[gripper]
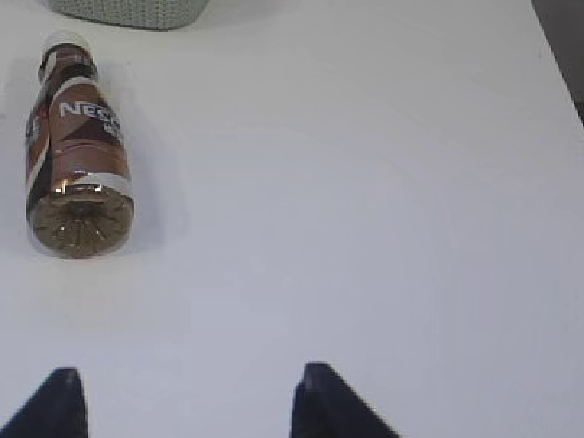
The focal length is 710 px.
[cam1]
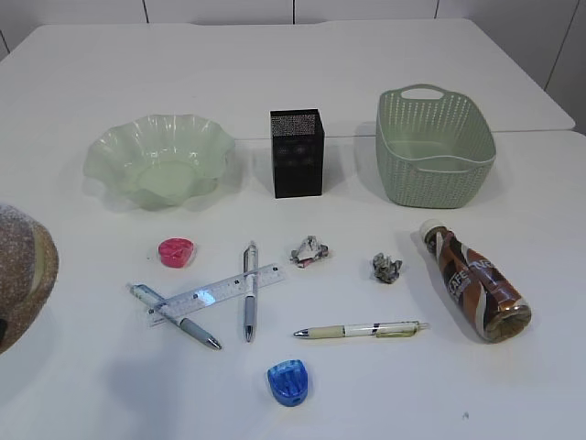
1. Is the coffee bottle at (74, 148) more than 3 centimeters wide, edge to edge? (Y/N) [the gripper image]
Y
